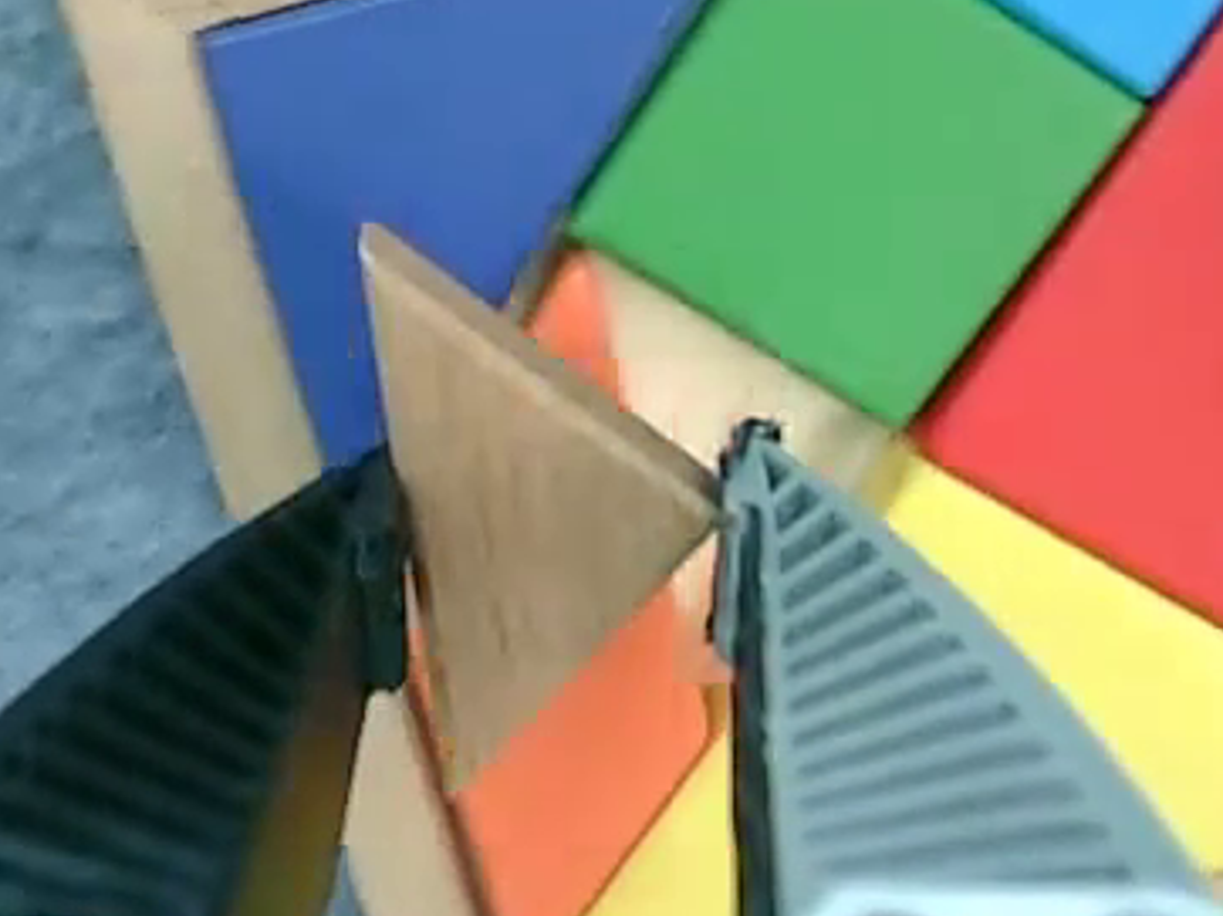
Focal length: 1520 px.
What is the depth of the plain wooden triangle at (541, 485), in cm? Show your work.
Physical span ≈ 2.3 cm
Opposite edges: (409, 508), (692, 459)
Span in pixels = √((692 − 409)² + (508 − 459)²) = 287 px
Depth = focal length × physical span / span in pixels = 1520 × 2.3 / 287 = 12.2 cm
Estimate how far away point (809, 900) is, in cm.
7.8
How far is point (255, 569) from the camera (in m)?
0.109
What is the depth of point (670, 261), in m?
0.132
